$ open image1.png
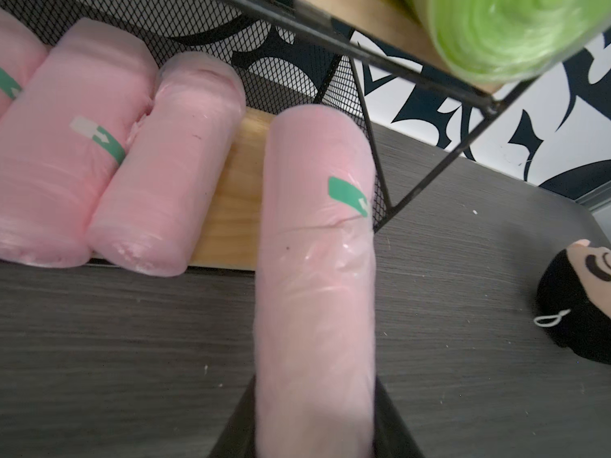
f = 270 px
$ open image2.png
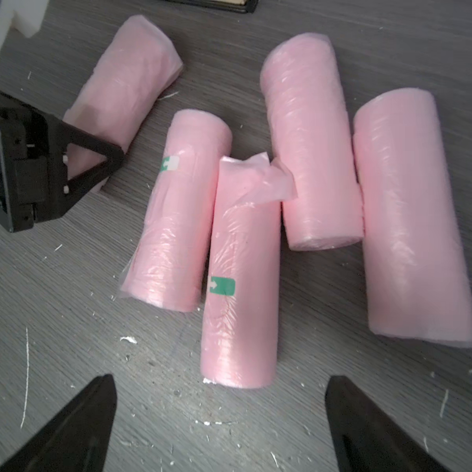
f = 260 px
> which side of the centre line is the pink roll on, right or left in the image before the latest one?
Left.
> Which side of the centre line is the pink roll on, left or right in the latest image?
Right.
